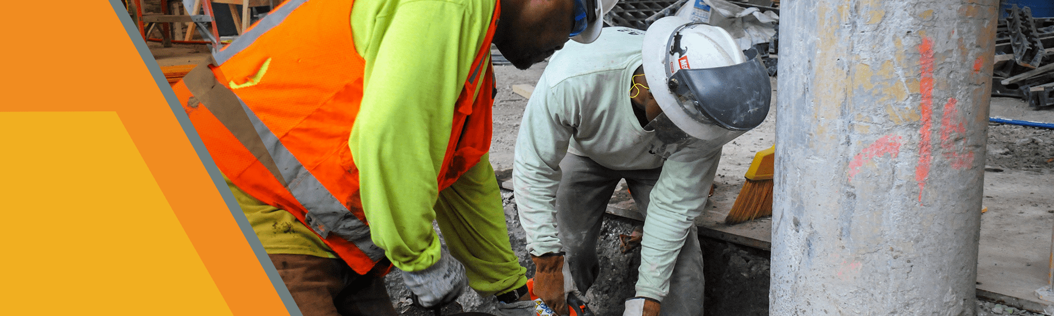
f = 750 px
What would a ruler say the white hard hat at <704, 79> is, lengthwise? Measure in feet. From one end to the other, the white hard hat at <704, 79> is roughly 1.0 ft.
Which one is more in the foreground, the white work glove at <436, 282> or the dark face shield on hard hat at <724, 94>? Between the dark face shield on hard hat at <724, 94> and the white work glove at <436, 282>, the nearer to the camera turns out to be the white work glove.
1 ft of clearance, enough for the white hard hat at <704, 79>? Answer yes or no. yes
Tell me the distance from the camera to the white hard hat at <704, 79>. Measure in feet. The white hard hat at <704, 79> has a depth from the camera of 5.3 ft.
